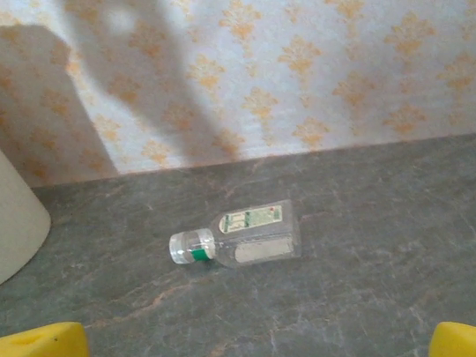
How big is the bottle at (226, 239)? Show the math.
Actual size ≈ 16.2 cm
Endpoints: (169, 249), (298, 227)
Size in the image = √((298 - 169)² + (249 - 227)²) = 131 px
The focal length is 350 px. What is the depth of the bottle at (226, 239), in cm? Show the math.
Distance = focal length × actual size / size in the image = 350 × 16.2 / 131 = 43.3 cm
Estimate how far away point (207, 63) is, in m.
0.507
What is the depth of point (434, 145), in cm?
52.3
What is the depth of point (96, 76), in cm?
54.7
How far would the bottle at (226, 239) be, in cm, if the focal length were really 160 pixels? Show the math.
Distance = focal length × actual size / size in the image = 160 × 16.2 / 131 = 19.8 cm
